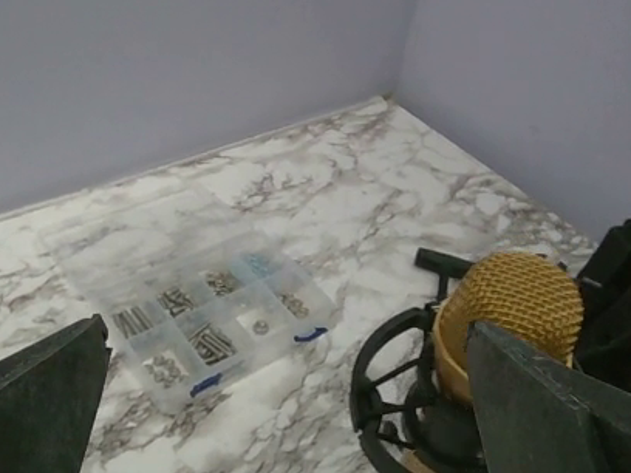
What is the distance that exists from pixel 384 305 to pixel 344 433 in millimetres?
172

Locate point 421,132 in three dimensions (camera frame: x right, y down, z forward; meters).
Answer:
(0.168, -0.165, 0.970)

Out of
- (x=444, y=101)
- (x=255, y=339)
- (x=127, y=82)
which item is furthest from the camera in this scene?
(x=444, y=101)

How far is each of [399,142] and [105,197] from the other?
444 millimetres

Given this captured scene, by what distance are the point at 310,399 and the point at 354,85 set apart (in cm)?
57.3

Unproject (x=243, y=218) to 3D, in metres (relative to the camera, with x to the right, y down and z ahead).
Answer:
(-0.088, -0.021, 0.742)

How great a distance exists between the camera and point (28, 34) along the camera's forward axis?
58.7 centimetres

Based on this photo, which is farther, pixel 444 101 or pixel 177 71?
pixel 444 101

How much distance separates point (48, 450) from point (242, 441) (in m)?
0.429

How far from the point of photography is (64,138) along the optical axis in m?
0.680

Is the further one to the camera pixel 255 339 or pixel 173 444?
pixel 255 339

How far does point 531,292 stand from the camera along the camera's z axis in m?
0.197

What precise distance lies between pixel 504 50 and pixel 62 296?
2.238ft

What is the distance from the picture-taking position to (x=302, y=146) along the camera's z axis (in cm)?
88.1

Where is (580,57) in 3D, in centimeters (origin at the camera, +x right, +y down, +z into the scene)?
(35.0, -23.5, 80.6)

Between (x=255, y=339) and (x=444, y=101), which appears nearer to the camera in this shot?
(x=255, y=339)

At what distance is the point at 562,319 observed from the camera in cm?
19.3

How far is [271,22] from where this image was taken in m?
0.784

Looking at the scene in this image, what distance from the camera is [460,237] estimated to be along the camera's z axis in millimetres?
790

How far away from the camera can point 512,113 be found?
0.908 m

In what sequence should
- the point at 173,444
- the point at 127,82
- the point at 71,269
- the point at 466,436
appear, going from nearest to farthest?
the point at 466,436 → the point at 173,444 → the point at 71,269 → the point at 127,82

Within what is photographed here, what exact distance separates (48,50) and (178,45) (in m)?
0.151

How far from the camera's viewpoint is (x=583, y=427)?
0.278 feet
